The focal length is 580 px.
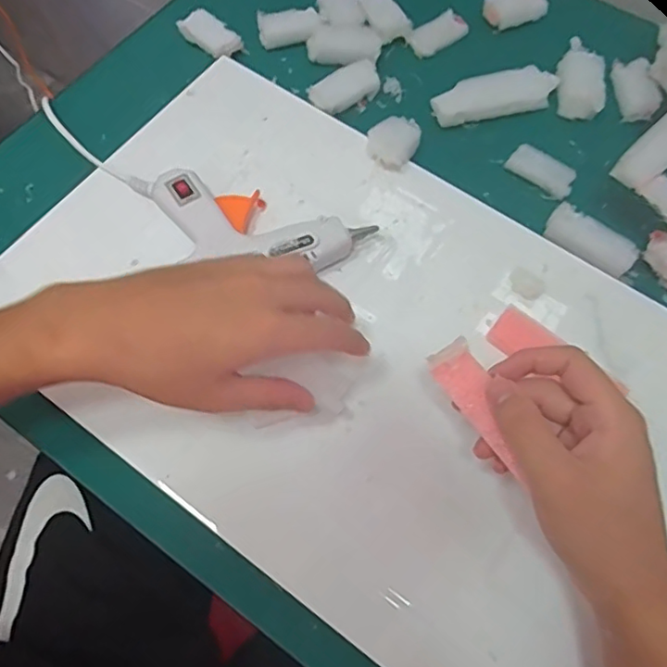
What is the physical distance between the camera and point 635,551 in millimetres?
262

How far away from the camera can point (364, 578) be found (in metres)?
0.340

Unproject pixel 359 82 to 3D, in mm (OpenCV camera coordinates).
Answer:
(22, -208, 481)

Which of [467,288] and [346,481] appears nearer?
[346,481]

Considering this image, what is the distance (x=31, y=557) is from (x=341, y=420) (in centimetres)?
29.5

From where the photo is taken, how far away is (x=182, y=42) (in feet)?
1.659

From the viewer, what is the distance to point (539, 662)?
1.046 ft

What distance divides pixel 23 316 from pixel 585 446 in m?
0.276

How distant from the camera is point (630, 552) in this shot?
0.262 meters

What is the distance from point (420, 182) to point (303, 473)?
9.32 inches

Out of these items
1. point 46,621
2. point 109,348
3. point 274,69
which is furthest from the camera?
point 274,69

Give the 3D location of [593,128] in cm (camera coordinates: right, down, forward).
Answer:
(21.6, -17.1, 48.2)

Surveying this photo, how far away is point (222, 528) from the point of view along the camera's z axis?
35.2 centimetres

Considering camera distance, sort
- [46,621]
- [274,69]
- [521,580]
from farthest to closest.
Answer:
[274,69], [46,621], [521,580]

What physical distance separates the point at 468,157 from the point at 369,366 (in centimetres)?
20.2

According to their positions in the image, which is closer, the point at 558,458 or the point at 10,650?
the point at 558,458

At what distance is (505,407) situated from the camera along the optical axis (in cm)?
29.6

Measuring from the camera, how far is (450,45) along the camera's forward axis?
1.694 feet

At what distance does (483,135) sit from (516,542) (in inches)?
12.41

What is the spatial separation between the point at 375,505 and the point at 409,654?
82 millimetres

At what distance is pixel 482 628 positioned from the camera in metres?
0.329

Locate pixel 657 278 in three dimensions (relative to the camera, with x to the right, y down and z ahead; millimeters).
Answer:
(237, -40, 425)
